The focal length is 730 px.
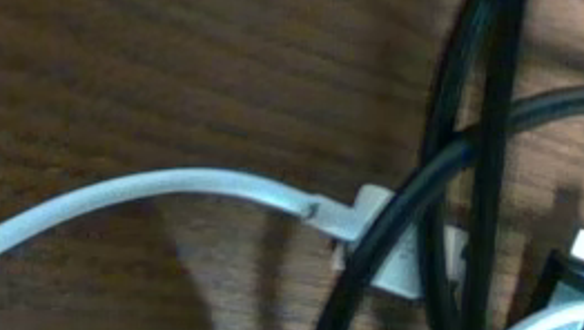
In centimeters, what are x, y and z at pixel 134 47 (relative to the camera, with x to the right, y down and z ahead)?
(-1.9, -1.4, 9.1)

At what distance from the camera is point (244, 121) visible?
0.099 m

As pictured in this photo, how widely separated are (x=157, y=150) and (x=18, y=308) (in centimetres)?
2.6

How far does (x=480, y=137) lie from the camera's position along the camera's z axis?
107 mm

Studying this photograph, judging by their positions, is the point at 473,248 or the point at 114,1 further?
the point at 473,248

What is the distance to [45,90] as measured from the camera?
88 millimetres

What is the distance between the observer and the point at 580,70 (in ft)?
0.389

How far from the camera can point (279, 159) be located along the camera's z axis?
0.102 m

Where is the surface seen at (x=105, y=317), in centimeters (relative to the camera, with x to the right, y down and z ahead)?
(-2.5, 2.0, 9.7)

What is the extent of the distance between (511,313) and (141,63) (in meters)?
0.076

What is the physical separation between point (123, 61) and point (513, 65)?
56mm

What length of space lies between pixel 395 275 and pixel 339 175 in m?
0.018

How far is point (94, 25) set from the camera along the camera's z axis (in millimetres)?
89

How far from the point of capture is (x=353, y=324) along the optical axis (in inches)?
4.44

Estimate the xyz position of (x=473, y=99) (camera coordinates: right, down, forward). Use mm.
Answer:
(28, -10, 111)

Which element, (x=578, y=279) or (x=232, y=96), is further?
(x=578, y=279)

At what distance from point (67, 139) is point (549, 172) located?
0.077m

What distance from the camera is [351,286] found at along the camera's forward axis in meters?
0.103

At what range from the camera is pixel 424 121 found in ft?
0.358
